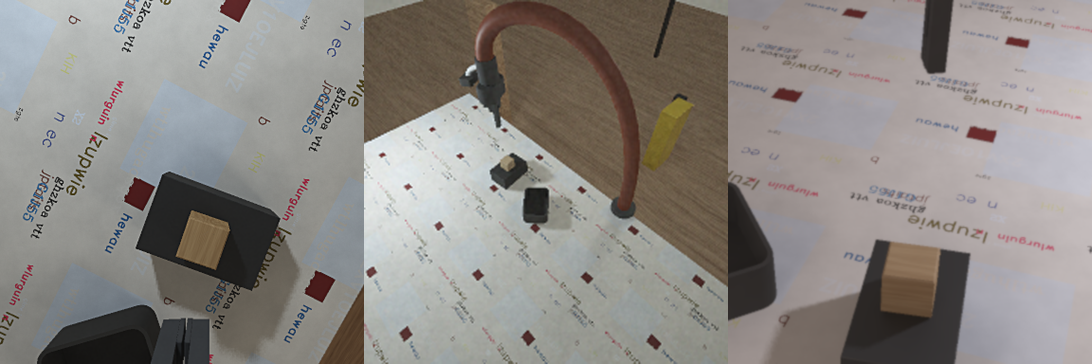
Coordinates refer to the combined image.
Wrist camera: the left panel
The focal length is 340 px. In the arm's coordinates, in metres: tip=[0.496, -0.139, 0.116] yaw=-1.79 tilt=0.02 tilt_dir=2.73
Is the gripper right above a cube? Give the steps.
Cube: at (203, 240)
Going straight down, the gripper lands at: (199, 237)
Gap right in the picture ≈ 0.003 m
Gap up in the picture ≈ -0.001 m
Picture right, in the arm's axes = (cos(yaw), sin(yaw)) = (cos(-1.79), sin(-1.79)) = (-0.217, -0.976)
Picture up, in the arm's axes = (-sin(yaw), cos(yaw)) = (0.976, -0.217)
Move = gap right × picture right + gap up × picture up = 0.003 × (-0.217, -0.976) + (-0.001) × (0.976, -0.217) = (-0.002, -0.003) m
New position = tip + move = (0.496, -0.139) + (-0.002, -0.003) = (0.494, -0.142) m
Distance to move = √((-0.002)² + (-0.003)²) = 0.004 m
Lined up (within 0.02 m)? 0.004 < 0.02, so yes
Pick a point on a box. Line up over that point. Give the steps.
Box: at (238, 215)
Going straight down, the gripper lands at: (199, 237)
Gap right in the picture ≈ 0.038 m
Gap up in the picture ≈ 0.014 m
Picture right, in the arm's axes = (cos(yaw), sin(yaw)) = (cos(-1.79), sin(-1.79)) = (-0.217, -0.976)
Picture up, in the arm's axes = (-sin(yaw), cos(yaw)) = (0.976, -0.217)
Move = gap right × picture right + gap up × picture up = 0.038 × (-0.217, -0.976) + 0.014 × (0.976, -0.217) = (0.005, -0.040) m
New position = tip + move = (0.496, -0.139) + (0.005, -0.040) = (0.501, -0.179) m
Distance to move = √(0.005² + (-0.040)²) = 0.040 m
Lined up before the move (within 0.02 m)? 0.040 ≥ 0.02, so no
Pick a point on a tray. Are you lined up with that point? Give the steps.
Tray: at (108, 346)
Going straight down, the gripper lands at: (199, 237)
Gap right in the picture ≈ -0.115 m
Gap up in the picture ≈ -0.158 m
Picture right, in the arm's axes = (cos(yaw), sin(yaw)) = (cos(-1.79), sin(-1.79)) = (-0.217, -0.976)
Picture up, in the arm's axes = (-sin(yaw), cos(yaw)) = (0.976, -0.217)
Move = gap right × picture right + gap up × picture up = -0.115 × (-0.217, -0.976) + (-0.158) × (0.976, -0.217) = (-0.129, 0.147) m
New position = tip + move = (0.496, -0.139) + (-0.129, 0.147) = (0.367, 0.008) m
Distance to move = √((-0.129)² + 0.147²) = 0.196 m
Lined up (within 0.02 m)? 0.196 ≥ 0.02, so no
